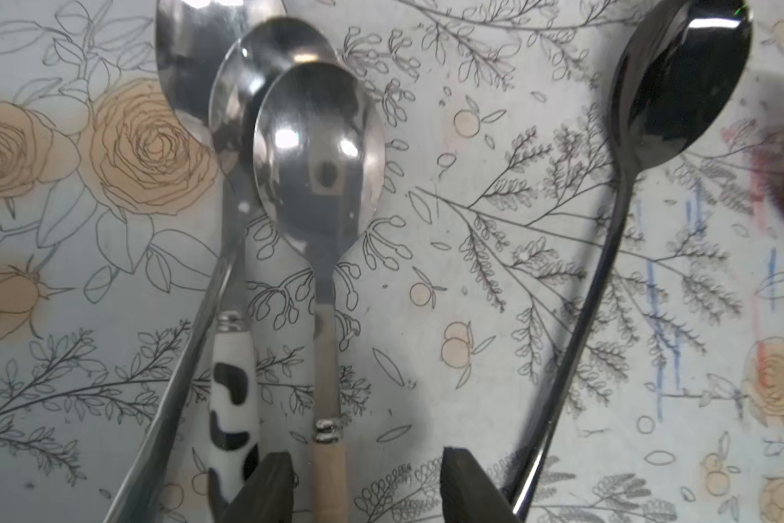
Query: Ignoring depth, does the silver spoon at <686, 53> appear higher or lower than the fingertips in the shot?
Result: Higher
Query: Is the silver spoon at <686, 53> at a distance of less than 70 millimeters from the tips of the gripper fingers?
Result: No
